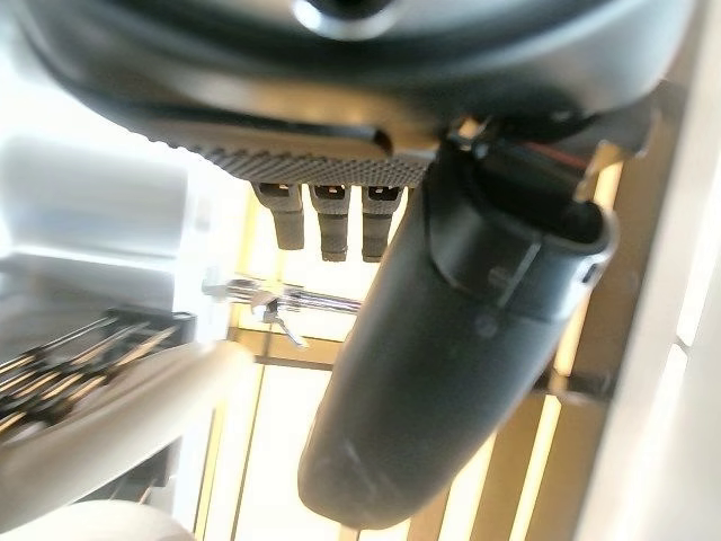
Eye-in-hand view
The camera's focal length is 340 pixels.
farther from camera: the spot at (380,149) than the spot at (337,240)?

No

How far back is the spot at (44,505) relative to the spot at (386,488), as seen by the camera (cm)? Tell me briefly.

6.4 centimetres behind.

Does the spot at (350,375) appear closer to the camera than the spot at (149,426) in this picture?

Yes

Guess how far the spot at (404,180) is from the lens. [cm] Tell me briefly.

It's roughly 8.0 centimetres from the lens.

